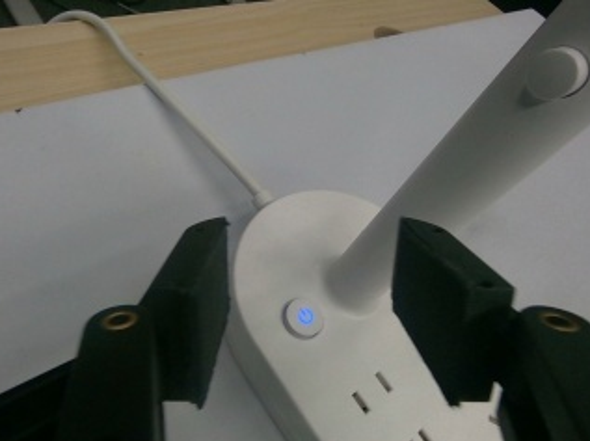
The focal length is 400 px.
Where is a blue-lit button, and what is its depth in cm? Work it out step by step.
Pixel: (304, 322)
Opposite edges: (287, 304), (317, 334)
Size in pixels = √((317 − 287)² + (334 − 304)²) = 42 px
Real size ≈ 1.6 cm
Distance from the camera = focal length × real size / size in pixels = 400 × 1.6 / 42 = 15.2 cm
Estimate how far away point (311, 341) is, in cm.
15.1
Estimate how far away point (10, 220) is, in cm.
17.4
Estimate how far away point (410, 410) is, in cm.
14.7
